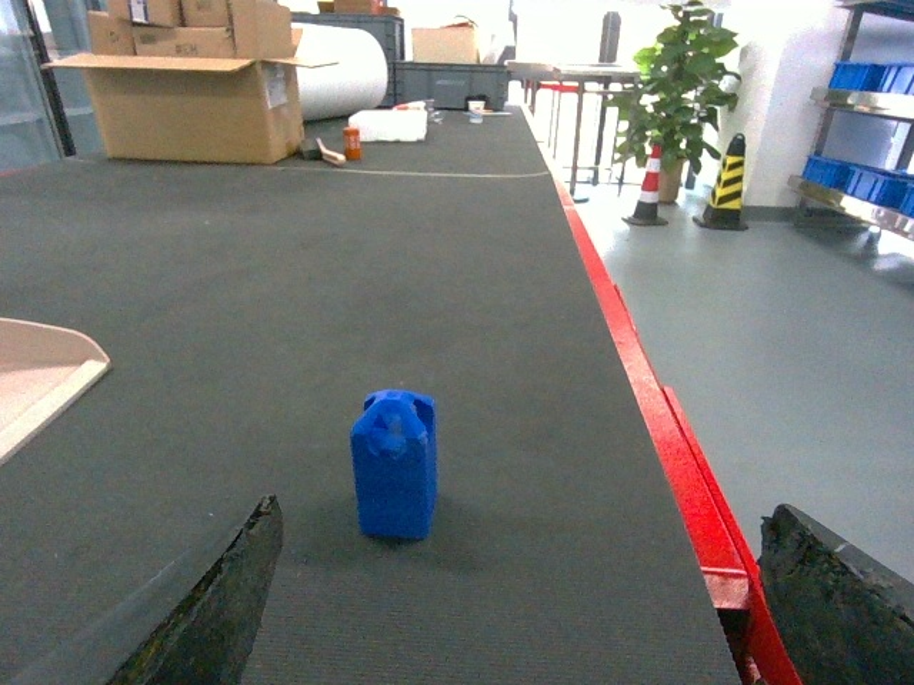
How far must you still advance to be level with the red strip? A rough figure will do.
33 cm
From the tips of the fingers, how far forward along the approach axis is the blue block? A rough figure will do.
18 cm
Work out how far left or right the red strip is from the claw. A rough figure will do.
right by 15 cm
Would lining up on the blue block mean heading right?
no
